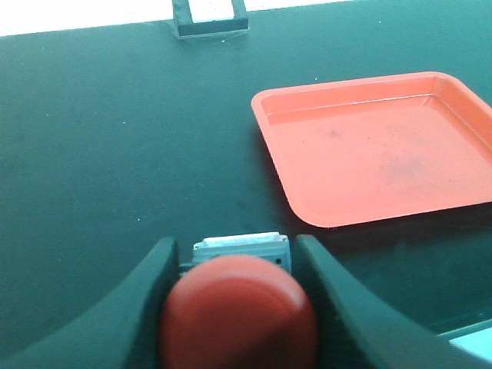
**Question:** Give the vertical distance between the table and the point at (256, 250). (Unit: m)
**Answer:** ~0.210 meters

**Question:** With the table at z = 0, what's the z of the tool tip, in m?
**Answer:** ~0.245 meters

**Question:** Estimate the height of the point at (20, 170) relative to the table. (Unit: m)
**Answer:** ~0.000 meters

